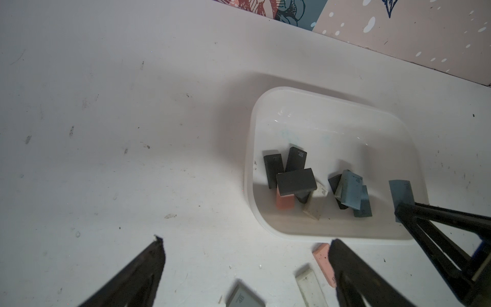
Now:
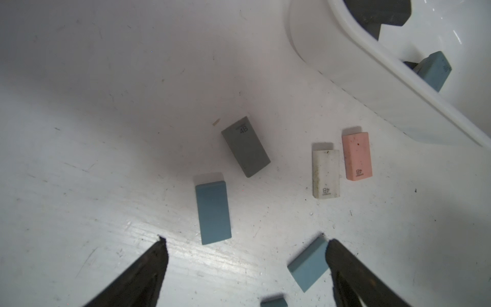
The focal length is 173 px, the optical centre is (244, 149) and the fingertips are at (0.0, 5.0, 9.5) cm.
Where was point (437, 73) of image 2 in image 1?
[354, 187]
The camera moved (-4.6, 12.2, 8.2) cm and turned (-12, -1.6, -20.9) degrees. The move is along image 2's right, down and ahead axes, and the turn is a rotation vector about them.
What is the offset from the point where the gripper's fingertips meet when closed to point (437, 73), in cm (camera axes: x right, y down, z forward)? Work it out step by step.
Same point in image 1: (354, 187)
Lens distortion: small
With the camera's turn undone = (354, 187) rotated by (12, 1.6, 20.9) degrees = (342, 187)
Parallax in y = 187 − 73 = 114 px
Pixels from centre = 187 − 149 = 38 px
Depth = (focal length × move down − pixels from centre × move ahead) ÷ parallax = (173 × 12.2 − 38 × 8.2) ÷ 114 = (2110.6 − 311.6) ÷ 114 = 1799 ÷ 114 = 15.8 cm
Right of the camera ≈ 17.8 cm
Down from the camera ≈ -6.6 cm
Offset = (right, down, depth) − fingertips = (17.8, -6.6, 15.8) − (0.0, 5.0, 9.5) = (17.8, -11.6, 6.3) cm
Would closing now pinch that exact spot? no
